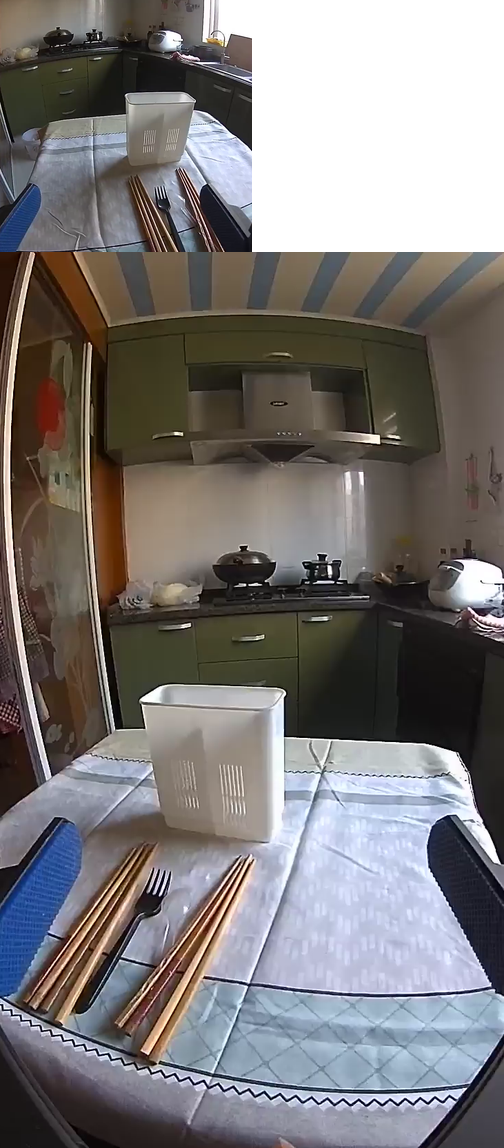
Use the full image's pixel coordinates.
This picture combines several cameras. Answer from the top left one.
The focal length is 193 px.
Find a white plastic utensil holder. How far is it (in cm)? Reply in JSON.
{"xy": [159, 127], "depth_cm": 39.8}
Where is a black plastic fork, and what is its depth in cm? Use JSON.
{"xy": [169, 222], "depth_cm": 30.8}
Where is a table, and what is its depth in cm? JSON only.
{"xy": [70, 165], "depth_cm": 45.0}
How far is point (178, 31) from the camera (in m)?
1.82
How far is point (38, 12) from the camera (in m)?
1.73
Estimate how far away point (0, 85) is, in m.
1.47
